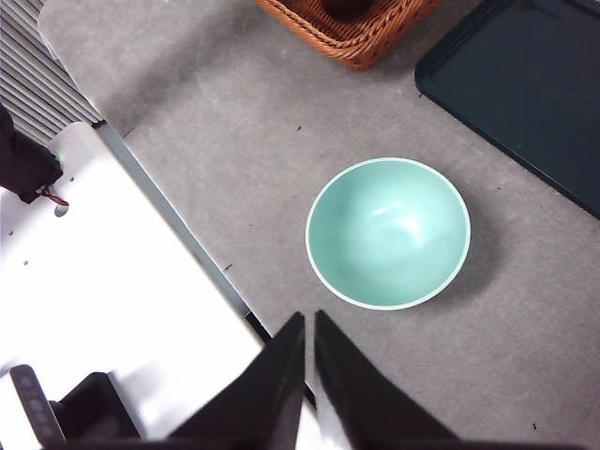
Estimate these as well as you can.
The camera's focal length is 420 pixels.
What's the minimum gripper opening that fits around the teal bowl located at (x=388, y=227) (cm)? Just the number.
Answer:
11.8
